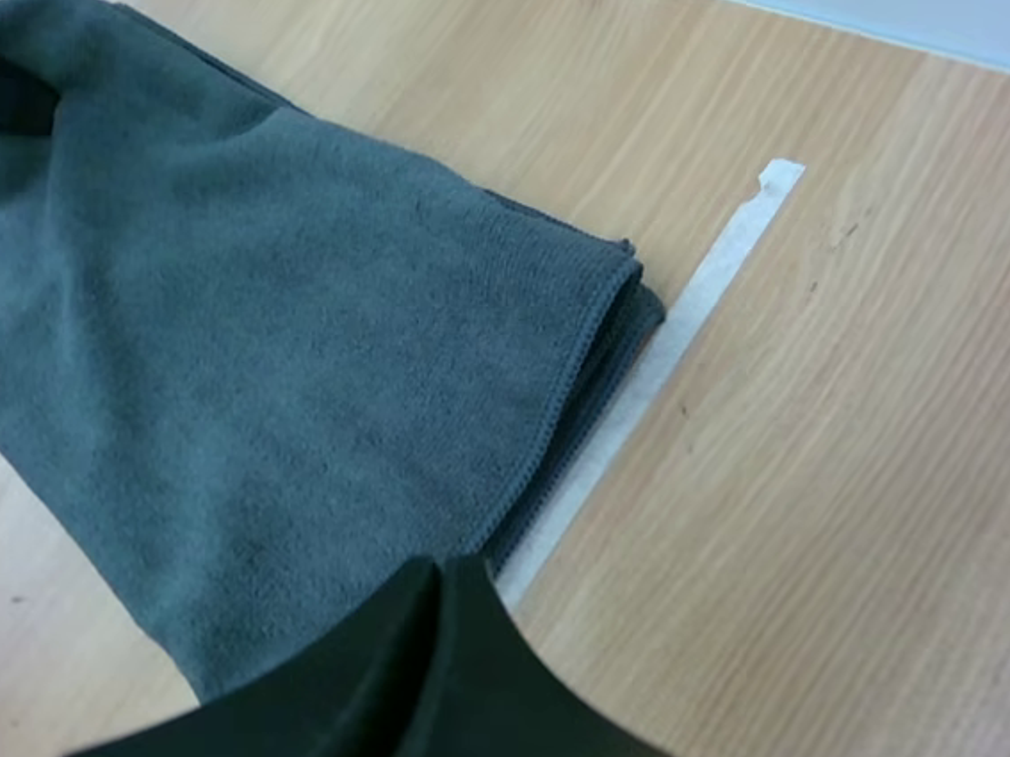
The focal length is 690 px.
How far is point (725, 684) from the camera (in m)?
0.189
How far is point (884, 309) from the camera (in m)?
0.211
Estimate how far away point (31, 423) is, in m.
0.281
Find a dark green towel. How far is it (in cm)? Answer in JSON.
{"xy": [278, 357], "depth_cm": 26.1}
